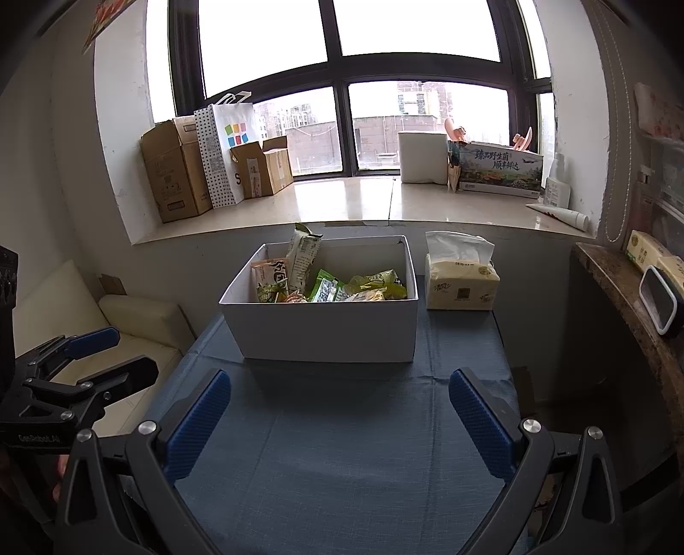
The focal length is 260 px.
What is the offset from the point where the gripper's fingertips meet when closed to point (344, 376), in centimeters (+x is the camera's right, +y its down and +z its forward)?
(1.0, 8.5, 25.0)

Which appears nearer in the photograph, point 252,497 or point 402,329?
point 252,497

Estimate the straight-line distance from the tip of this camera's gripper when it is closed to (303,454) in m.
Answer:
0.228

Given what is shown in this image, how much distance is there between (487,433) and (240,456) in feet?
1.058

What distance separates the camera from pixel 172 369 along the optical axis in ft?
2.666

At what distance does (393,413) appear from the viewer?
31.8 cm

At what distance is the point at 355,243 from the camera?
0.499 meters

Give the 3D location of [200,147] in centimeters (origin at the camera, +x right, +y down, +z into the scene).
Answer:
(-49.1, -53.3, 74.2)

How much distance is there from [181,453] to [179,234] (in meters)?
0.809

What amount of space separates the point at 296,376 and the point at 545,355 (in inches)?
30.16

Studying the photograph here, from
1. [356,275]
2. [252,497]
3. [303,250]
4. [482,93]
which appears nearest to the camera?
[252,497]

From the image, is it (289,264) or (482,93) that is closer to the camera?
(289,264)

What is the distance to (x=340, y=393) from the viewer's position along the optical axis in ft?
1.167

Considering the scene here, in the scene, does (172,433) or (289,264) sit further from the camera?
(289,264)

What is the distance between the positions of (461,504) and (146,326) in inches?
44.23

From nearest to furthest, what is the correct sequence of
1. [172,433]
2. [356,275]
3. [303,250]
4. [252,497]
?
[172,433] < [252,497] < [303,250] < [356,275]

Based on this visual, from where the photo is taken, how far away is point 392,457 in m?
0.267

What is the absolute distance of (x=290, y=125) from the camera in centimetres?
94.3

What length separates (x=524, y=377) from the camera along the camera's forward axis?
2.150ft

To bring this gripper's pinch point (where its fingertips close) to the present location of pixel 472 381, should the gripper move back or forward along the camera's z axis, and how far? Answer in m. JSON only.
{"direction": "back", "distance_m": 0.038}

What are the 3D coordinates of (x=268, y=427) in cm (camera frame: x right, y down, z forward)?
(-9.3, 18.1, 31.9)

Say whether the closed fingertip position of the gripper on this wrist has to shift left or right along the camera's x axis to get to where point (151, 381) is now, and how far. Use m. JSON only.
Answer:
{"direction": "left", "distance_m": 0.111}

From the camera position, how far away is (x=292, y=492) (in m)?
0.241

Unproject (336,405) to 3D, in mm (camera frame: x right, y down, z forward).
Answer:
(-1, 152, 341)

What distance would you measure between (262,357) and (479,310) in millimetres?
407

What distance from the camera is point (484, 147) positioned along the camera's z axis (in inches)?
23.90

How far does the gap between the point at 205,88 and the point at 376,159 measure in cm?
93.1
